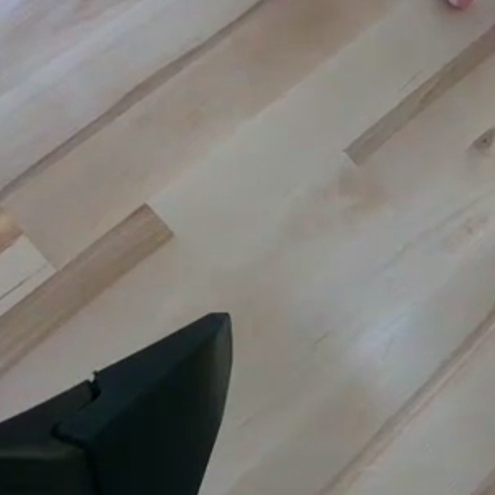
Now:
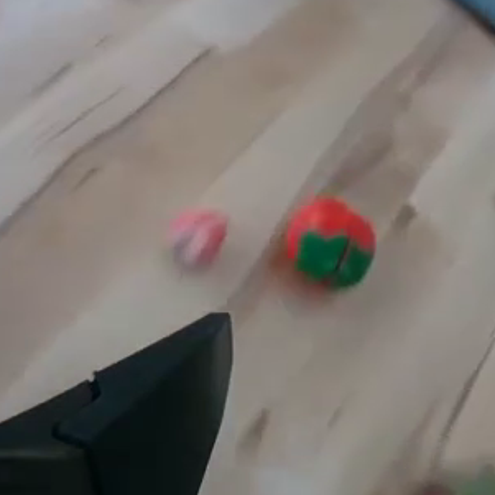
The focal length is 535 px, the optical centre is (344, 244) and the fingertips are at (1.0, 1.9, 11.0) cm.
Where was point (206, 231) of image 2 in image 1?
out of view
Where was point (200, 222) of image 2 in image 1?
out of view
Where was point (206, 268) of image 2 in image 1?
[465, 9]
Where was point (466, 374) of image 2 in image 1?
out of view
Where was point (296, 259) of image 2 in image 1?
out of view
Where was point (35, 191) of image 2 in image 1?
out of view
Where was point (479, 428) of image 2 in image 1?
out of view
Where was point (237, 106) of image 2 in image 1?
out of view
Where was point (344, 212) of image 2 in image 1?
out of view
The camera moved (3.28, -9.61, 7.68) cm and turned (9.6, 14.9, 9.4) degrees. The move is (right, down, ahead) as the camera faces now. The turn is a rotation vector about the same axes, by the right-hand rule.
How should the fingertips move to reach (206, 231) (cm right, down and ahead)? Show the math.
In image 1: out of view, so can't triangulate
Estimated depth ≈ 24.3 cm
Right of the camera = (x - centre x) · depth / focal length = (206 - 344) · 24.3 / 535 = -6.3 cm
Down from the camera = (y - centre y) · depth / focal length = (231 - 244) · 24.3 / 535 = -0.6 cm
From the fingertips = (right, down, depth) - fingertips = (-6.3, -0.6, 24.3) - (1.0, 1.9, 11.0) = (-7.3, -2.5, 13.3) cm
Is that point where the fingertips would close? no
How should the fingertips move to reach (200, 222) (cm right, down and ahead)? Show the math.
In image 1: out of view, so can't triangulate
Estimated depth ≈ 24.4 cm
Right of the camera = (x - centre x) · depth / focal length = (200 - 344) · 24.4 / 535 = -6.6 cm
Down from the camera = (y - centre y) · depth / focal length = (222 - 244) · 24.4 / 535 = -1.0 cm
From the fingertips = (right, down, depth) - fingertips = (-6.6, -1.0, 24.4) - (1.0, 1.9, 11.0) = (-7.6, -2.9, 13.4) cm
Is that point where the fingertips would close? no
